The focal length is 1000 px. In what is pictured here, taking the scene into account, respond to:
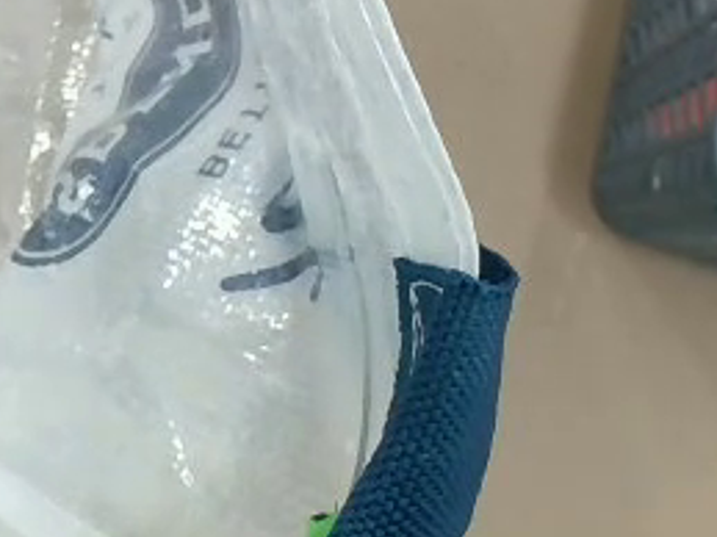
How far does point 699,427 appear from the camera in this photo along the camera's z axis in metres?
0.366

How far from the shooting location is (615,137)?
33.9cm

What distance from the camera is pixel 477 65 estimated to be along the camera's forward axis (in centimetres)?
35.8

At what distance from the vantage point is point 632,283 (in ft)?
1.191

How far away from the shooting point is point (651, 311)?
36.4cm

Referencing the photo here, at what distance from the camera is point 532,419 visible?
1.173 feet

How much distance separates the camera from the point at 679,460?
364 millimetres
